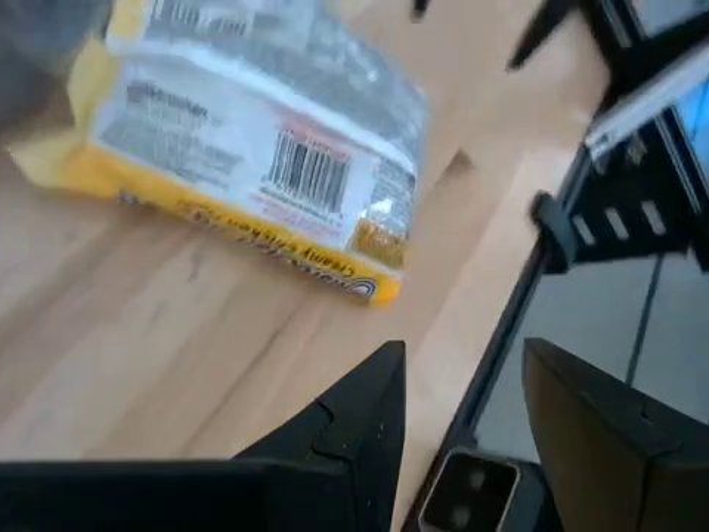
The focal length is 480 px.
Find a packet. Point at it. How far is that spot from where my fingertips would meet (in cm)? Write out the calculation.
Where the fingertips would meet: at (460, 355), depth ≈ 11.0 cm
Packet: at (257, 148), depth ≈ 16.5 cm
Ahead = object depth - fingertip depth = 16.5 - 11.0 = 5.5 cm
Right of the fingertips ≈ -6.5 cm
Down from the fingertips ≈ -6.1 cm
Total distance = sqrt(ahead^2 + right^2 + down^2) = sqrt(5.5^2 + (-6.5)^2 + (-6.1)^2) = 10.5 cm
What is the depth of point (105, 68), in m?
0.145
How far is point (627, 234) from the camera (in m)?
0.581
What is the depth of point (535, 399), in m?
0.096
